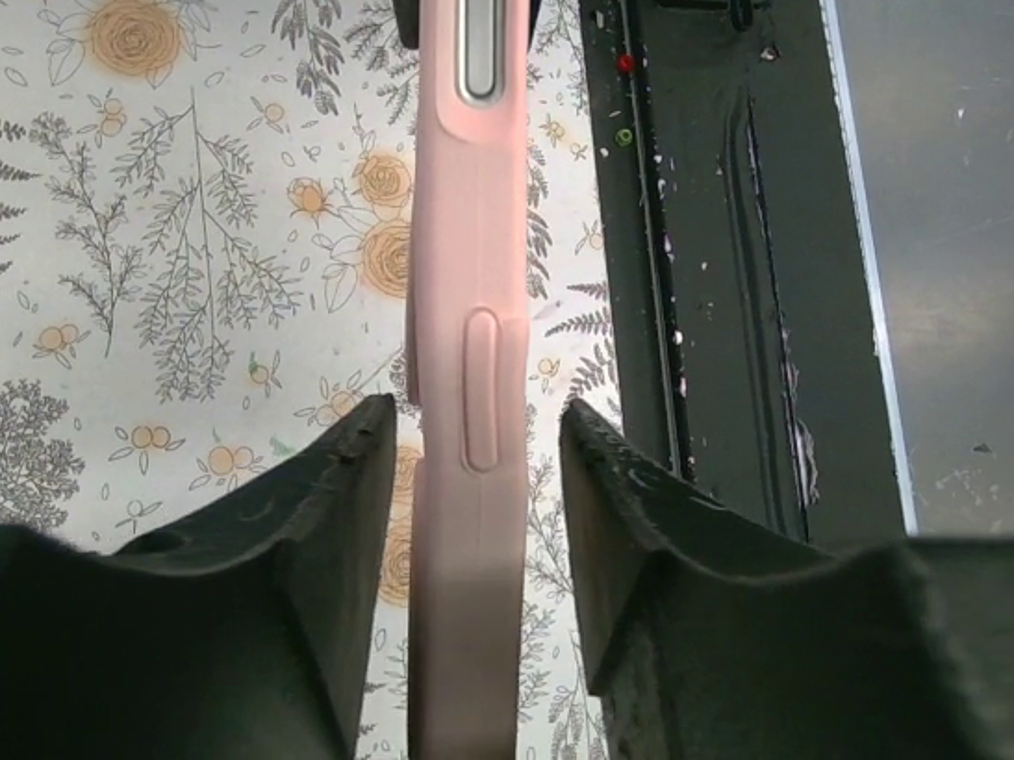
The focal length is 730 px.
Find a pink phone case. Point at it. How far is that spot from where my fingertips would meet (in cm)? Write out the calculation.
Where the fingertips would meet: at (475, 415), depth ≈ 14.9 cm
Pink phone case: at (468, 295), depth ≈ 7.9 cm
Ahead = object depth - fingertip depth = 7.9 - 14.9 = -7.0 cm
Right of the fingertips ≈ 0.0 cm
Down from the fingertips ≈ -2.2 cm
Distance = √(ahead² + right² + down²) = √((-7.0)² + 0.0² + (-2.2)²) = 7.3 cm
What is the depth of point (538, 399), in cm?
36.5
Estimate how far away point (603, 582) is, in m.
0.10
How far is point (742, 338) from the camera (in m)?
0.39
